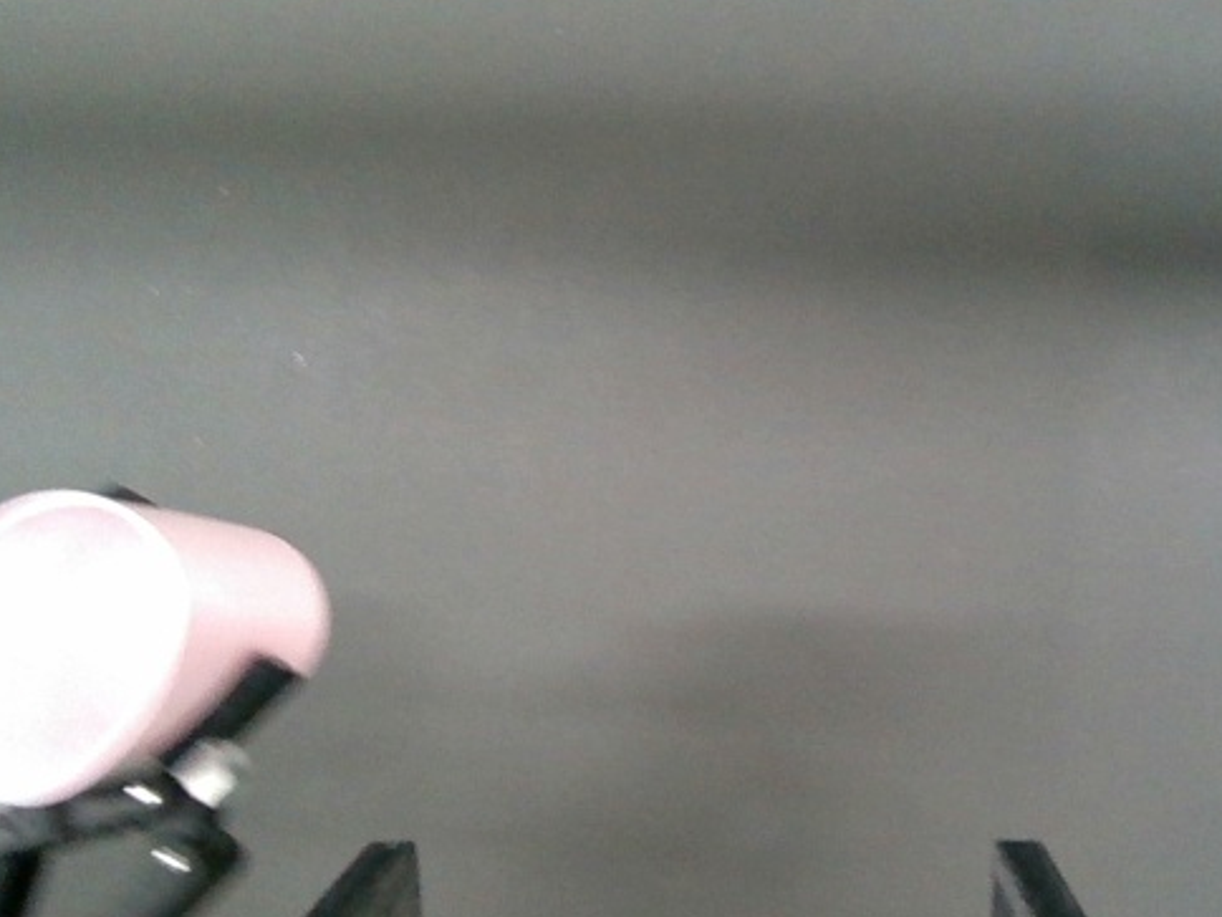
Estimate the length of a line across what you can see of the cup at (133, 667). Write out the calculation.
Actual size ≈ 6.9 cm
Edge pixels: (133, 503), (133, 766)
Apparent size = 766 - 503 = 263 px
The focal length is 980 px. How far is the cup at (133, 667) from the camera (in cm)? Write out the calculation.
Depth = focal length * actual size / apparent size = 980 * 6.9 / 263 = 25.7 cm
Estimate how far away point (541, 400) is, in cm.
55.2
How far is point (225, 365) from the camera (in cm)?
58.0
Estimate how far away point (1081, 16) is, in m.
0.497
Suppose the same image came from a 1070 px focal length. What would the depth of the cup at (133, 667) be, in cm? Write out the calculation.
Depth = focal length * actual size / apparent size = 1070 * 6.9 / 263 = 28.1 cm
